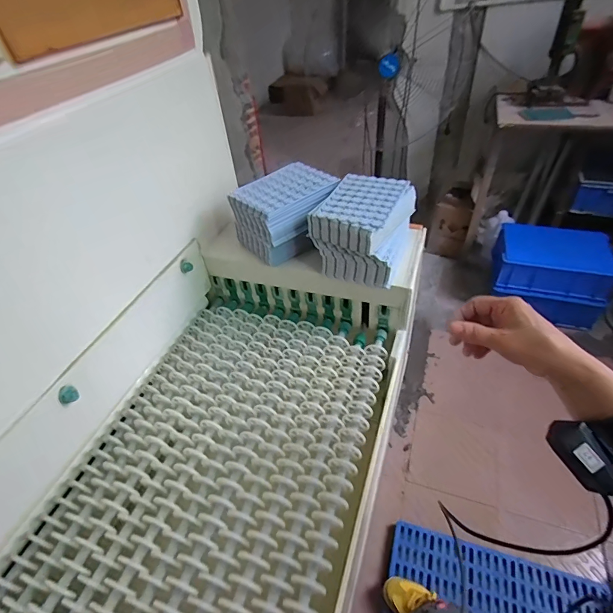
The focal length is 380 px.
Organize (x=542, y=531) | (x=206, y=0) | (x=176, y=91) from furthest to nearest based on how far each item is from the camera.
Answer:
1. (x=206, y=0)
2. (x=542, y=531)
3. (x=176, y=91)

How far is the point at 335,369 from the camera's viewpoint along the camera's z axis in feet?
2.141

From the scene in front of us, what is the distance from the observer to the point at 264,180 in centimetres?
71.4

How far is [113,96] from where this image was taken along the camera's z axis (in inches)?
24.72

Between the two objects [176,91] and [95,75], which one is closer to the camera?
[95,75]

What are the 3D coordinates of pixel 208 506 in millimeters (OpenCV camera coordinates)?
(-130, 266, 504)

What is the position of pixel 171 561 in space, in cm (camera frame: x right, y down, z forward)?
(-16.3, 30.8, 45.9)

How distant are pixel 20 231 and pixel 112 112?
0.805ft

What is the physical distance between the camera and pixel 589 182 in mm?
1856

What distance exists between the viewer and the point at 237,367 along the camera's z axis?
67.2cm

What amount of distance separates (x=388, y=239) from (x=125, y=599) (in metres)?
0.582

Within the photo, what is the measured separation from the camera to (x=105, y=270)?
688 mm

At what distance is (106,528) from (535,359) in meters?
0.553

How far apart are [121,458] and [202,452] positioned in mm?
122

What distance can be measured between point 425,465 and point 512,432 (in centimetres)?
38.1

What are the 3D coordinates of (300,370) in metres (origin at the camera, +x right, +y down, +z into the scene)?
(-0.010, 0.110, 0.657)

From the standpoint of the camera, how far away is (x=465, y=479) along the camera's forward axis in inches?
54.33

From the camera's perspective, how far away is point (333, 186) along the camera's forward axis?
0.679 meters

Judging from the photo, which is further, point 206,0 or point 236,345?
point 206,0

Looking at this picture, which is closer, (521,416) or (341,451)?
(341,451)

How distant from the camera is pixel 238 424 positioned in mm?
588

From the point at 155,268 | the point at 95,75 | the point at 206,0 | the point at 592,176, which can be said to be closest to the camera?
the point at 95,75

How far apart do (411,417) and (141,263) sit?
49.14 inches
